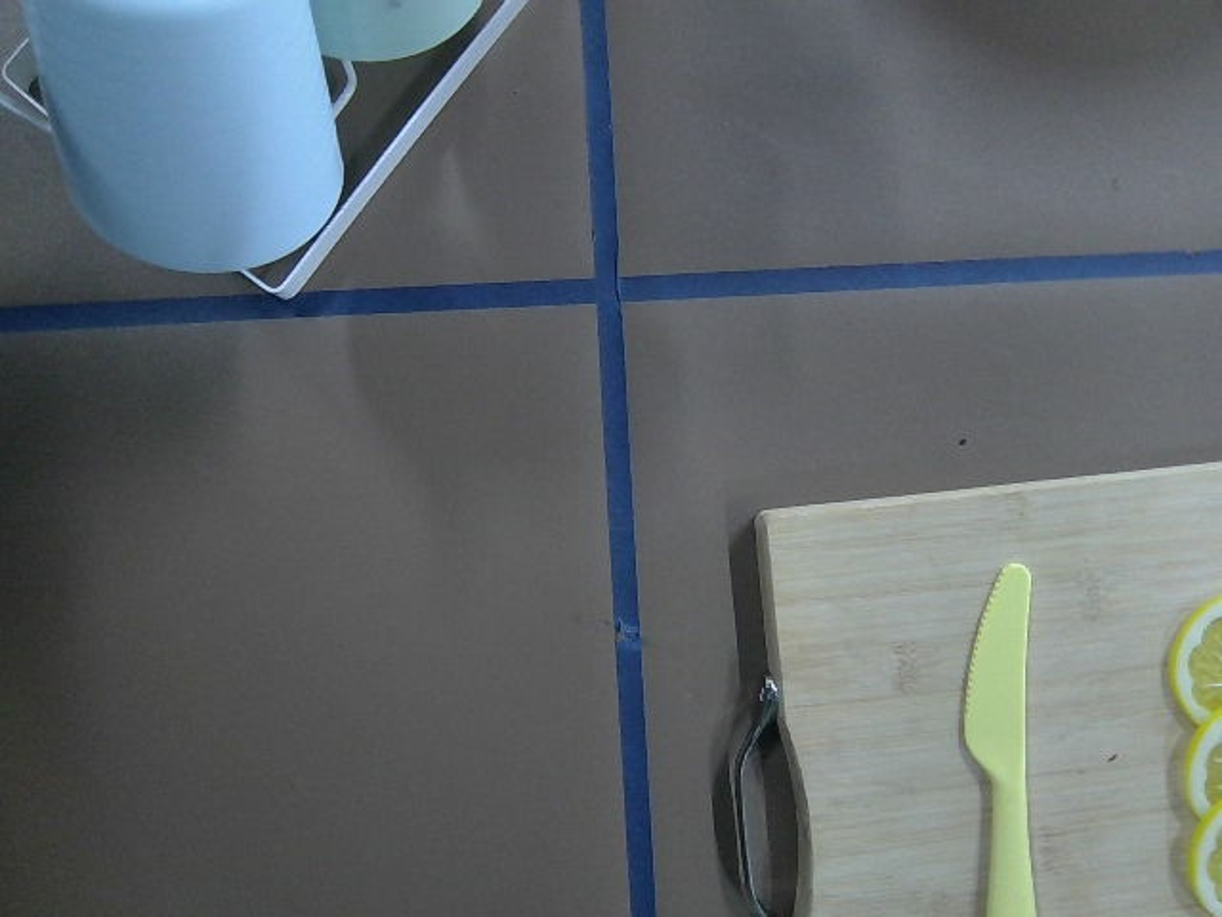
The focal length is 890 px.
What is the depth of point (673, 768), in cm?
34.3
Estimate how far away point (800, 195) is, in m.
0.35
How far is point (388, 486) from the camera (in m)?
0.34
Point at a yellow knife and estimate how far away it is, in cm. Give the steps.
Pixel: (995, 698)
Edges: (967, 741), (1024, 740)
Span in the image = √((1024 - 967)² + (741 - 740)²) = 57 px
Physical span ≈ 2.2 cm
Depth = focal length · physical span / span in the image = 890 · 2.2 / 57 = 34.4 cm
